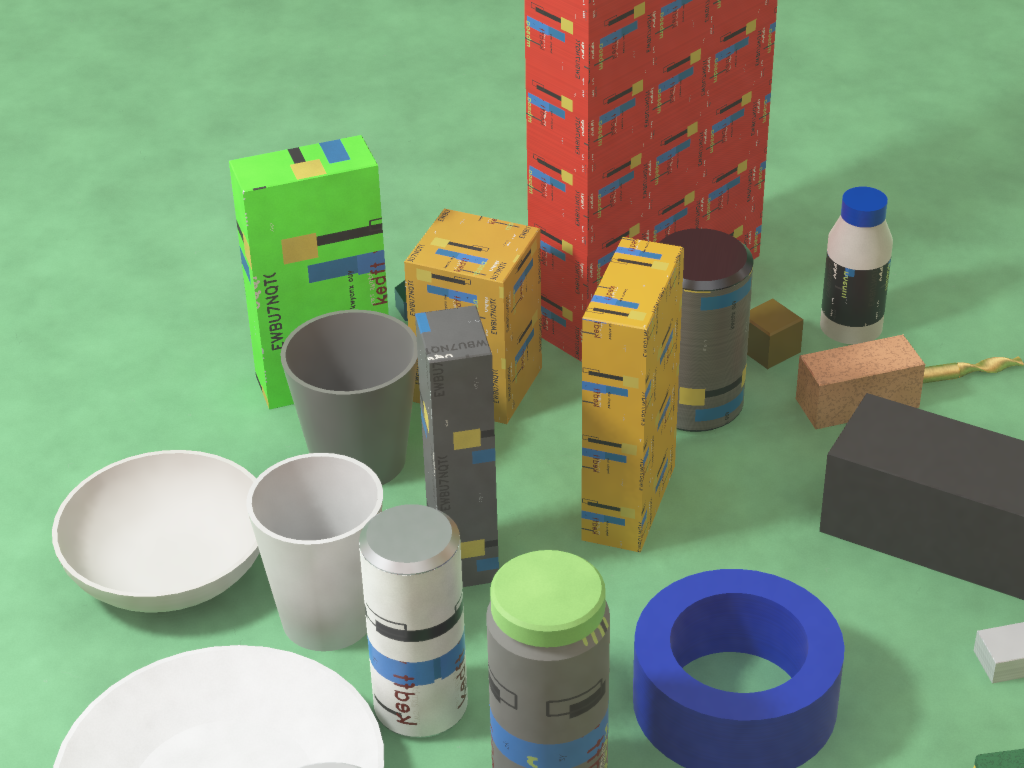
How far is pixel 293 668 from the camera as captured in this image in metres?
1.14

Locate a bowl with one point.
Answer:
[158,530]

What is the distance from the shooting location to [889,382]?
4.316 feet

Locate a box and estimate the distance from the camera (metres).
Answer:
(856,375), 1.306 metres

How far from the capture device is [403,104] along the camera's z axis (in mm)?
1656

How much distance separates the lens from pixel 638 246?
1190mm

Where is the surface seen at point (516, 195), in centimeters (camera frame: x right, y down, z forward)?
(0.3, -14.5, 154.7)

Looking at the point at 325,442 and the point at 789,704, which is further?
the point at 325,442

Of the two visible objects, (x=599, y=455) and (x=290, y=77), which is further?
(x=290, y=77)

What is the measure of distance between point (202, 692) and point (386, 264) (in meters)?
0.44

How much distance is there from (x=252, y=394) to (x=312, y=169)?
18.3cm

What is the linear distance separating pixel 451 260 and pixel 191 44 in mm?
562

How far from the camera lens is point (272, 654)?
1.14m

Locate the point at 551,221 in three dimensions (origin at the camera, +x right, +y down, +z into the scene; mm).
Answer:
(26, -108, 1335)

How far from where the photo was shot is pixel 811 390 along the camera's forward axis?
4.315 feet

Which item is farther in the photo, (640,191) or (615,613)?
(640,191)

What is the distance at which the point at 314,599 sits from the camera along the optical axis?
1141 millimetres

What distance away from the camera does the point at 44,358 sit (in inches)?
55.05

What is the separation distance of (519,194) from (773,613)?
1.684ft
